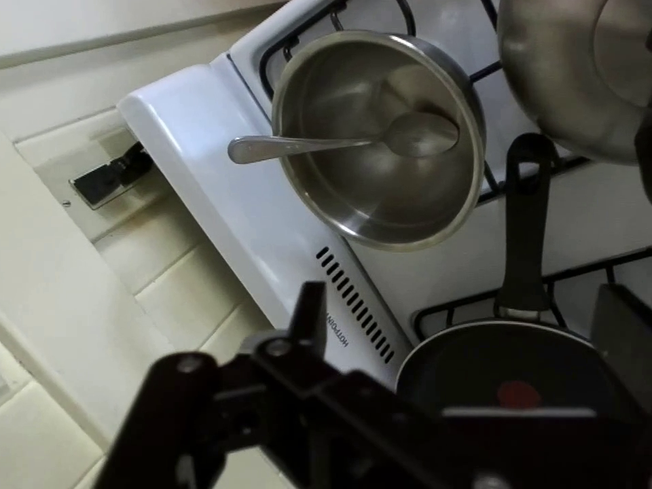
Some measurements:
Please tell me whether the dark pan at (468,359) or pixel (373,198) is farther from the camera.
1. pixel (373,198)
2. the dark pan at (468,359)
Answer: 2.
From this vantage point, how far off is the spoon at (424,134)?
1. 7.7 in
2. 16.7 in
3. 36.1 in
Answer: 2.
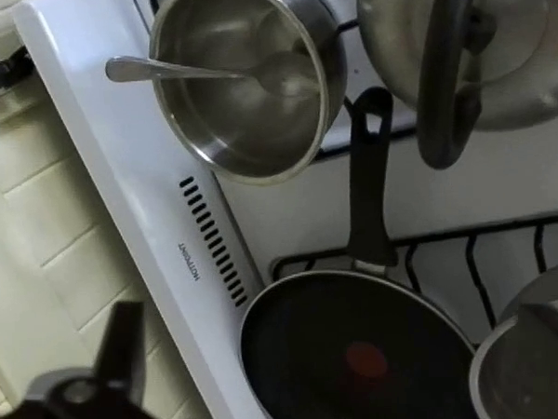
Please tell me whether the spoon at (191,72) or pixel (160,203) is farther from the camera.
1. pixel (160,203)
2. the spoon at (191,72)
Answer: 1.
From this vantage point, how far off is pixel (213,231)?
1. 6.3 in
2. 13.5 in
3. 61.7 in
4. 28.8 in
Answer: 4.
